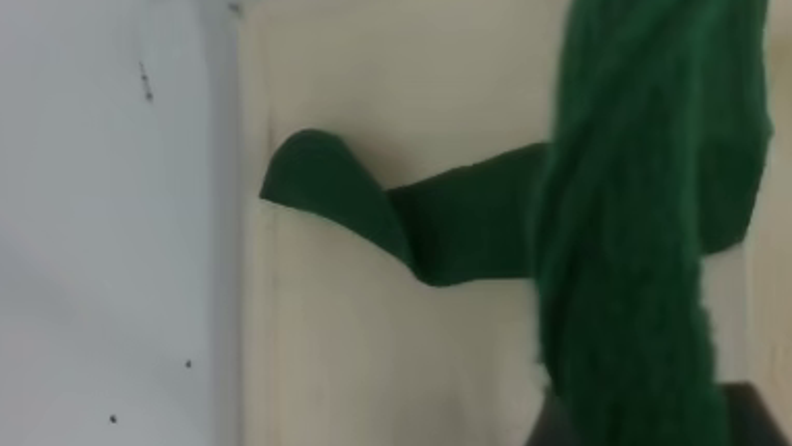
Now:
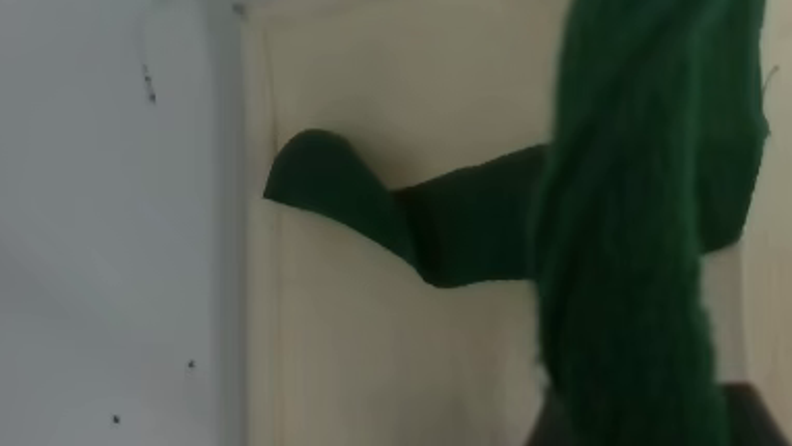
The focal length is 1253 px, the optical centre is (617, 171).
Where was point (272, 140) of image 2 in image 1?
[268, 139]
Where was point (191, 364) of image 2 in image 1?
[187, 364]
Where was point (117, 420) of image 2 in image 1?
[113, 419]
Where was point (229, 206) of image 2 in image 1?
[225, 206]
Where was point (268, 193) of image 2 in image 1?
[264, 194]
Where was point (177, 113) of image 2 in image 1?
[173, 112]
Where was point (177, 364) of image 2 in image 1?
[173, 364]
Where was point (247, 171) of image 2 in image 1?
[243, 171]
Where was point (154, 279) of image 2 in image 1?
[150, 279]
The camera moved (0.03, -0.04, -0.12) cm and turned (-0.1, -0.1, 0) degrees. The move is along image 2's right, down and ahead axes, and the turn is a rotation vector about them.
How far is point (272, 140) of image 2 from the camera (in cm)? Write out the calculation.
Match in image 1: (268, 139)
Lens distortion: small
Corrected for the turn = (268, 139) rotated by (0.1, 0.1, 0) degrees = (270, 137)
Parallax in y = 137 - 140 = -3 px, too small to triangulate
Depth by eye ≈ 46.5 cm
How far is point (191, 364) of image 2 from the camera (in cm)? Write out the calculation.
Match in image 1: (187, 364)
Lens distortion: small
Corrected for the turn = (187, 364) rotated by (0.1, 0.1, 0) degrees = (190, 362)
Parallax in y = 362 - 364 = -2 px, too small to triangulate
Depth by eye ≈ 45.3 cm
